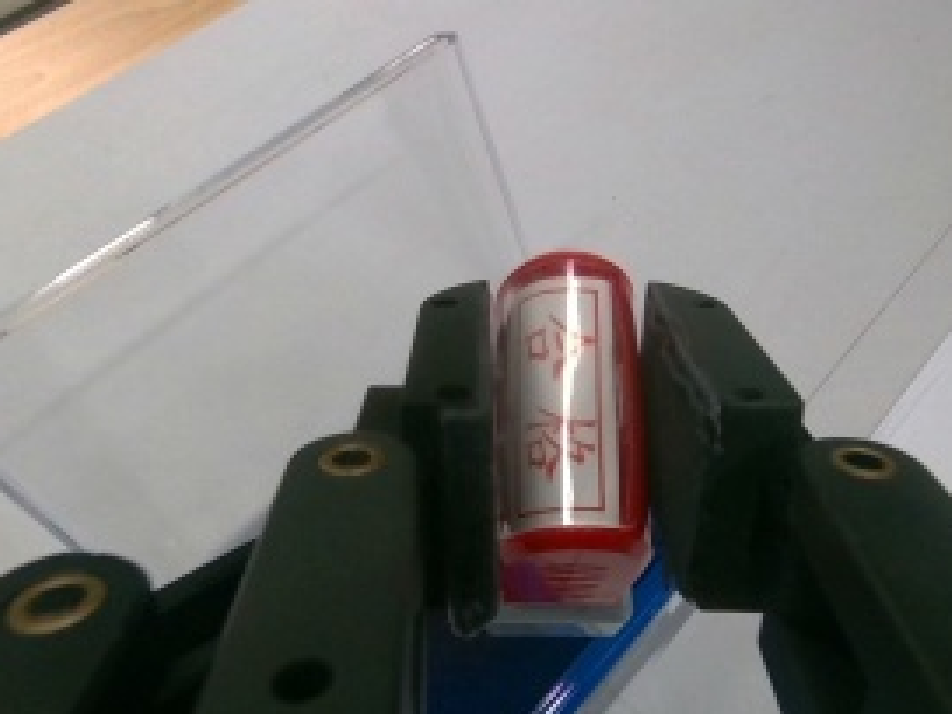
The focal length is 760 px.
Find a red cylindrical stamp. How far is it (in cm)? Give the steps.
Position in the image: (572, 484)
Edges: (563, 253), (577, 602)
Size in the image = sqrt((577 - 563)**2 + (602 - 253)**2) = 349 px
Actual size ~ 5.0 cm
Distance from the camera = focal length * actual size / size in the image = 760 * 5.0 / 349 = 10.9 cm
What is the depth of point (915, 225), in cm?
26.6
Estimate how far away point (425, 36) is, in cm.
32.6
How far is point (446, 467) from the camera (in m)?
0.083
